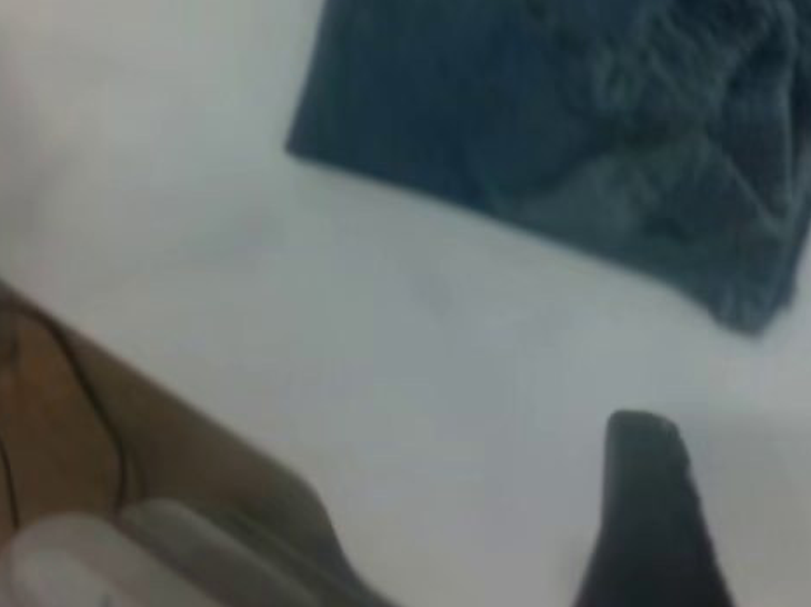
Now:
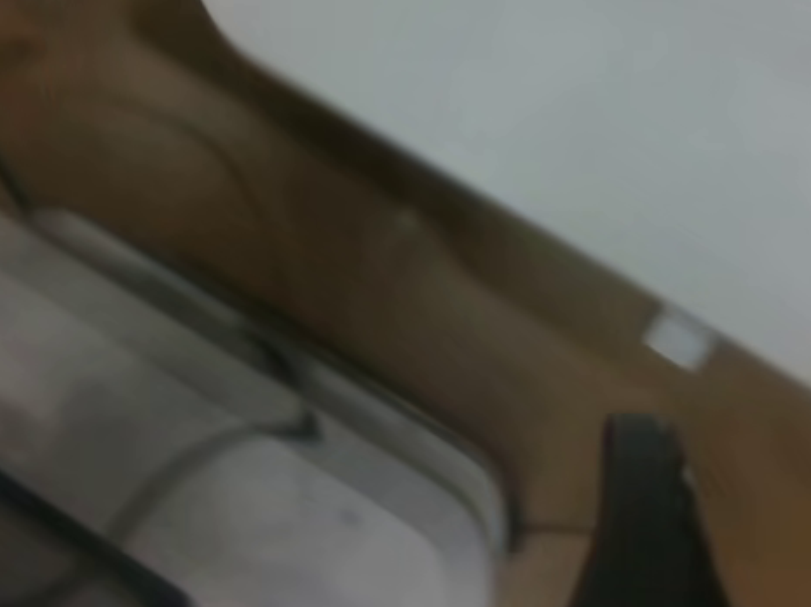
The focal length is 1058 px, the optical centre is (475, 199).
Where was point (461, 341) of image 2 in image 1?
out of view
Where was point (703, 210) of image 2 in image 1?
out of view
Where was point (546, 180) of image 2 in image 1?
out of view
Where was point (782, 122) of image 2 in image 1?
out of view
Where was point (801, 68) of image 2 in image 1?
out of view
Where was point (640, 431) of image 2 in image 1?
on the gripper
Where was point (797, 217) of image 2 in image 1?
out of view
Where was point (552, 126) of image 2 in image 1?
out of view
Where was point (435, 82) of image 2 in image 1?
out of view
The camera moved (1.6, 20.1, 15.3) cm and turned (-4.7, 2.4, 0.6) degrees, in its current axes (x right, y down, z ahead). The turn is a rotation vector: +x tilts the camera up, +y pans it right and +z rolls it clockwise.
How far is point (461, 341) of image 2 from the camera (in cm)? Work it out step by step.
Same point in image 1: out of view, so can't triangulate
Depth by eye ≈ 39.7 cm
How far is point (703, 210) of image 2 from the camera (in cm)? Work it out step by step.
Same point in image 1: out of view, so can't triangulate
Depth by eye ≈ 35.0 cm
